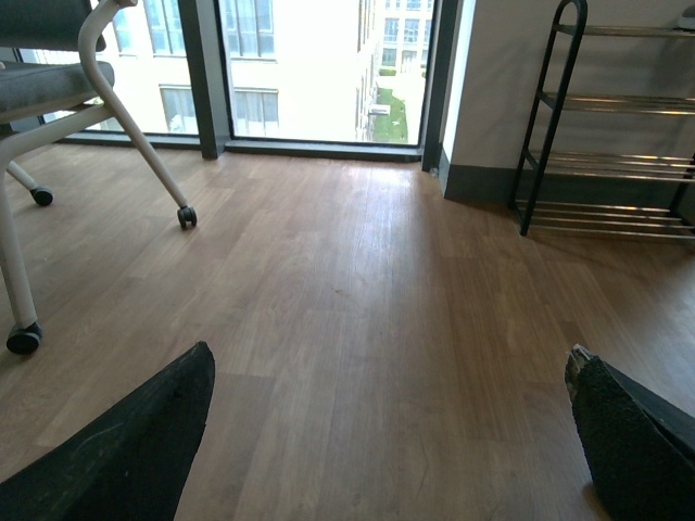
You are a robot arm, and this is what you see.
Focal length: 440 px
- the point at column 332, row 265 z distance from camera (centimetres): 102.1
- the white-framed chair at column 65, row 97 z distance from camera (centimetres): 82.1
- the point at column 442, row 137 z distance from camera (centimetres): 151.9
- the point at column 539, row 310 z distance from camera (centimetres): 88.6
- the point at column 581, row 365 z distance from camera (centimetres): 9.2
- the point at column 338, row 234 z distance from camera (centimetres): 115.0
- the white-framed chair at column 65, row 97 to the point at column 581, row 365 straight line (centimetres): 99.8
- depth to the point at column 263, row 432 (centimetres): 64.2
